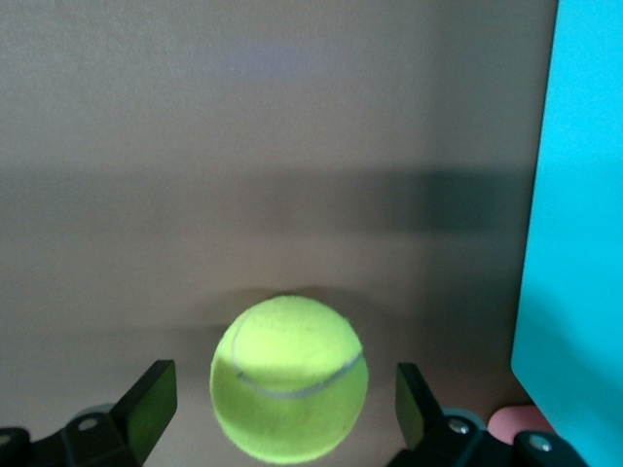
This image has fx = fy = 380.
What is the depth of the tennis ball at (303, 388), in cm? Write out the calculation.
Physical size: about 6.8 cm
Endpoints: (218, 345), (357, 415)
Apparent size = sqrt((357 - 218)^2 + (415 - 345)^2) = 156 px
Depth = focal length * physical size / apparent size = 380 * 6.8 / 156 = 16.6 cm
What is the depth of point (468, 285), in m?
0.190
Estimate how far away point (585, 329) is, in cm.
14.6
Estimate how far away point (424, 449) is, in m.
0.093
